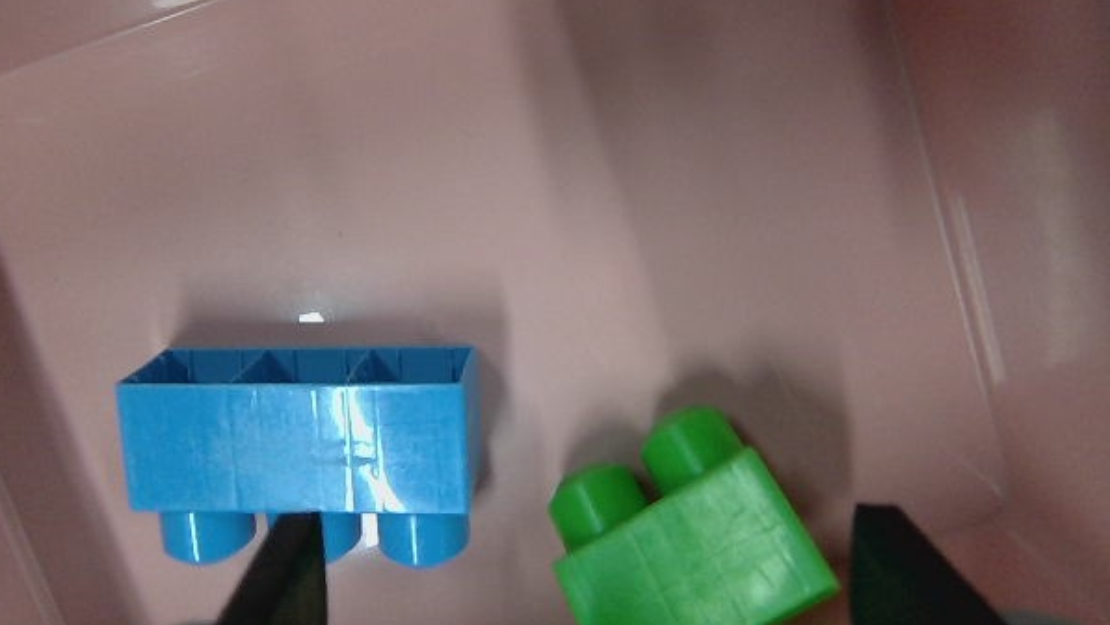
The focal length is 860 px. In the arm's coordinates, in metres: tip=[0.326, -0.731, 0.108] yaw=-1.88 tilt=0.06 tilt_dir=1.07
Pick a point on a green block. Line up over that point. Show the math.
Green block: at (673, 579)
Going straight down, the gripper lands at: (581, 383)
Error right in the picture ≈ 0.025 m
Error up in the picture ≈ -0.046 m
Picture right, in the arm's axes = (cos(yaw), sin(yaw)) = (cos(-1.88), sin(-1.88)) = (-0.304, -0.953)
Picture up, in the arm's axes = (-sin(yaw), cos(yaw)) = (0.953, -0.304)
Move = error right * picture right + error up * picture up = 0.025 * (-0.304, -0.953) + (-0.046) * (0.953, -0.304) = (-0.051, -0.010) m
Goal = tip + move = (0.326, -0.731) + (-0.051, -0.010) = (0.275, -0.741) m
Distance to move = sqrt((-0.051)^2 + (-0.010)^2) = 0.052 m
Lined up already (within 0.02 m)? 0.052 >= 0.02, so no
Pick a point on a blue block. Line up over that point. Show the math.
Blue block: at (237, 434)
Going straight down, the gripper lands at: (581, 383)
Error right in the picture ≈ -0.092 m
Error up in the picture ≈ -0.004 m
Picture right, in the arm's axes = (cos(yaw), sin(yaw)) = (cos(-1.88), sin(-1.88)) = (-0.304, -0.953)
Picture up, in the arm's axes = (-sin(yaw), cos(yaw)) = (0.953, -0.304)
Move = error right * picture right + error up * picture up = -0.092 * (-0.304, -0.953) + (-0.004) * (0.953, -0.304) = (0.024, 0.089) m
Goal = tip + move = (0.326, -0.731) + (0.024, 0.089) = (0.350, -0.642) m
Distance to move = sqrt(0.024^2 + 0.089^2) = 0.092 m
Lined up already (within 0.02 m)? 0.092 >= 0.02, so no
